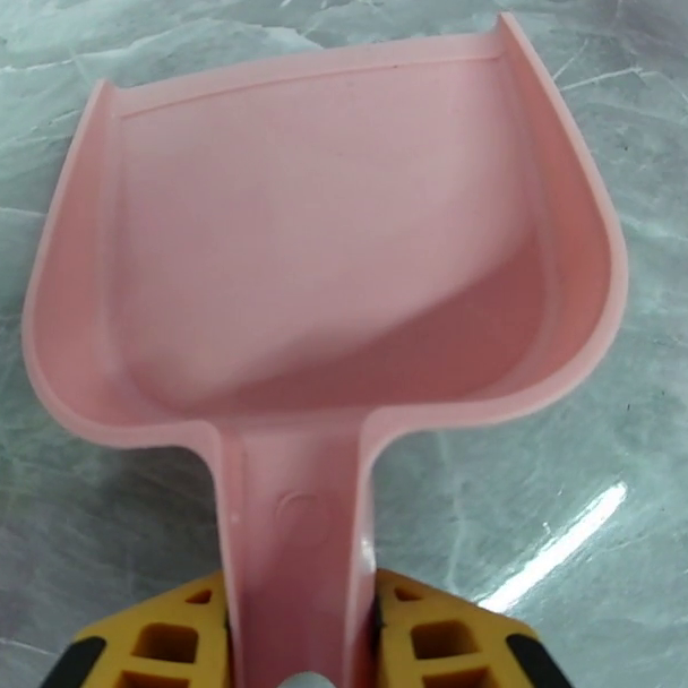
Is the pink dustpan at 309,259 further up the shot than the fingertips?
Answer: yes
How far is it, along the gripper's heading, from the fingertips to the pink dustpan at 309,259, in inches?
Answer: 2.7 in
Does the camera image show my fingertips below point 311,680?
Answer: no
